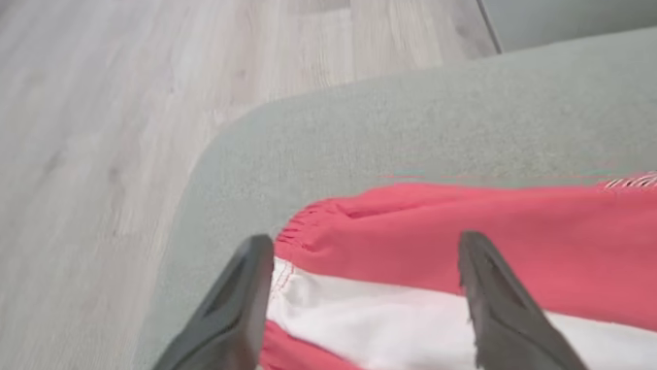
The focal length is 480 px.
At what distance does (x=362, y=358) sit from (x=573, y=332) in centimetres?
6.3

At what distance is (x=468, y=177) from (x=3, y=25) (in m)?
1.75

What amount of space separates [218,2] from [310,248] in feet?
4.31

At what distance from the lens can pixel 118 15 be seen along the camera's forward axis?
4.652 ft

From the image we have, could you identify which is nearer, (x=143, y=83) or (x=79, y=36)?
(x=143, y=83)

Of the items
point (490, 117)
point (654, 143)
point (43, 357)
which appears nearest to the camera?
point (654, 143)

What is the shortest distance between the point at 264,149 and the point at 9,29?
61.06 inches

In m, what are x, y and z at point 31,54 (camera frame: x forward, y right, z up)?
(1.380, -0.824, 0.361)

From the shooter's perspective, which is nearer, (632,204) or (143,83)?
(632,204)

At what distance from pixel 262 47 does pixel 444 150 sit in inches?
36.02

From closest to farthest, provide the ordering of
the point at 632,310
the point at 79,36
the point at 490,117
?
the point at 632,310 → the point at 490,117 → the point at 79,36

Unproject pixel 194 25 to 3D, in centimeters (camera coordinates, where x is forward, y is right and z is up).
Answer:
(128.2, -34.6, 41.4)

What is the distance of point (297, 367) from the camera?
15.5 cm

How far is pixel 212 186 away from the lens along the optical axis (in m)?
0.36

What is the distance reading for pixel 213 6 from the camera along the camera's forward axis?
1.33 metres

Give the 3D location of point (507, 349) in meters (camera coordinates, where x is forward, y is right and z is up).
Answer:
(0.075, 0.030, -0.027)

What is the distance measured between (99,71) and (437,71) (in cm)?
109.6

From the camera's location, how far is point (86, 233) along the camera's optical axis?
88.1 centimetres

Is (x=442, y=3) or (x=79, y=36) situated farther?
(x=79, y=36)

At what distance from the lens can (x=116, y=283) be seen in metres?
0.80

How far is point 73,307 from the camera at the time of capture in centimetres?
78.4

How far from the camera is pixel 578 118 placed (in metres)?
0.30

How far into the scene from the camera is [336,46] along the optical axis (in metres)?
1.08
